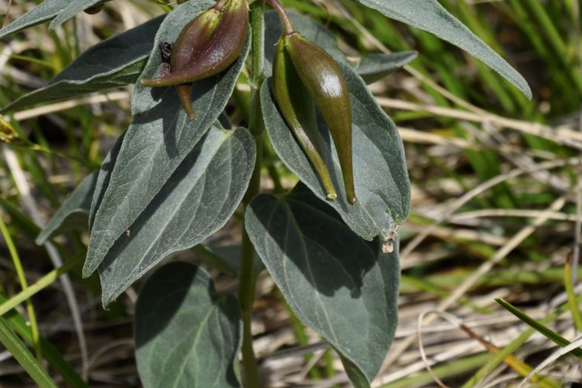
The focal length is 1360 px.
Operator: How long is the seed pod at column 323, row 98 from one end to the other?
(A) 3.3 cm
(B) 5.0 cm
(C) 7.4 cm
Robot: (B)
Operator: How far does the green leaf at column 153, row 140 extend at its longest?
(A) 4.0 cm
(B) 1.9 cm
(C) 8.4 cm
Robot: (C)
